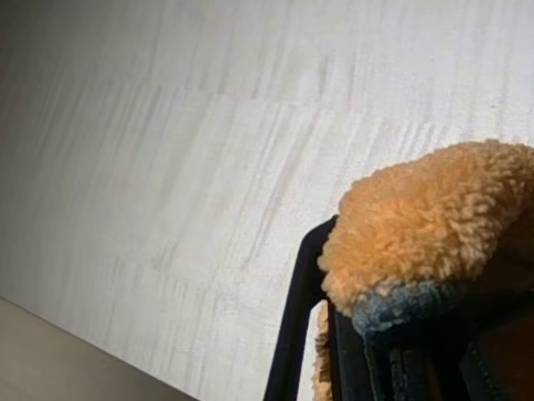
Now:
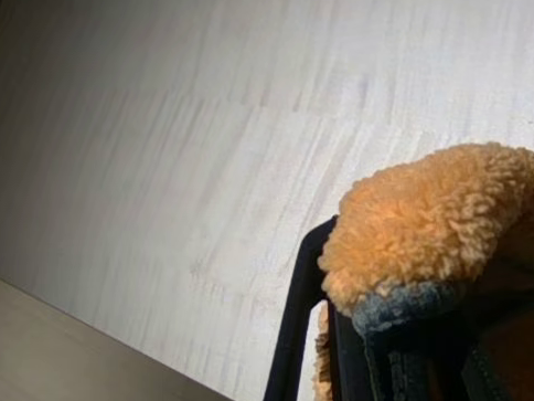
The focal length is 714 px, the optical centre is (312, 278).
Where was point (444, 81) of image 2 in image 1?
[404, 64]
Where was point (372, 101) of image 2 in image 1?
[331, 86]
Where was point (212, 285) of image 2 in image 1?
[173, 281]
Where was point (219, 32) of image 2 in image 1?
[174, 16]
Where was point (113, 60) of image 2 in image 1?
[68, 47]
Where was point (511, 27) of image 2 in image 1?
[472, 6]
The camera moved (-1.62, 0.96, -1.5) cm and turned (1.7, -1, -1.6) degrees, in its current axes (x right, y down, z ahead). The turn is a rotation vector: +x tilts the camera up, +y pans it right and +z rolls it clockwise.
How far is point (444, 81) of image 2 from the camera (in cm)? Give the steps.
Match in image 1: (404, 64)
Lens distortion: small
Corrected for the turn = (404, 64) rotated by (-1.7, 1, 1.6) degrees = (421, 89)
Disparity in x = 421 - 444 = -23 px
Pixels from centre = 421 - 312 = 109 px
Depth = (focal length * move right - pixels from centre * move ahead) / disparity = (714 * (-1.62) - 109 * (-1.5)) / (-23) = (-1156.68 - (-163.5)) / (-23) = -993.18 / (-23) = 43.2 cm
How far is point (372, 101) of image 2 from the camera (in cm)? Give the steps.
Match in image 1: (331, 86)
Lens distortion: small
Corrected for the turn = (331, 86) rotated by (-1.7, 1, 1.6) degrees = (348, 109)
Disparity in x = 348 - 372 = -24 px
Pixels from centre = 348 - 312 = 36 px
Depth = (focal length * move right - pixels from centre * move ahead) / disparity = (714 * (-1.62) - 36 * (-1.5)) / (-24) = (-1156.68 - (-54)) / (-24) = -1102.68 / (-24) = 45.9 cm
